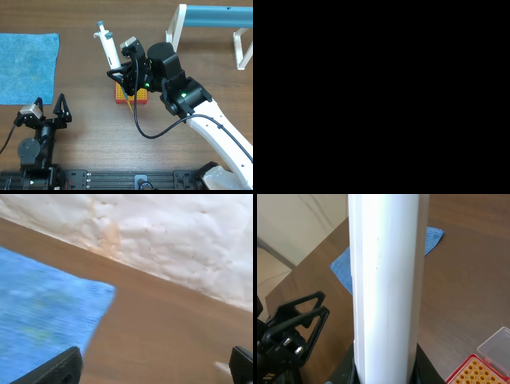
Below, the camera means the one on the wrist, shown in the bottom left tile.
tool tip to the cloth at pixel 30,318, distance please 27.4 cm
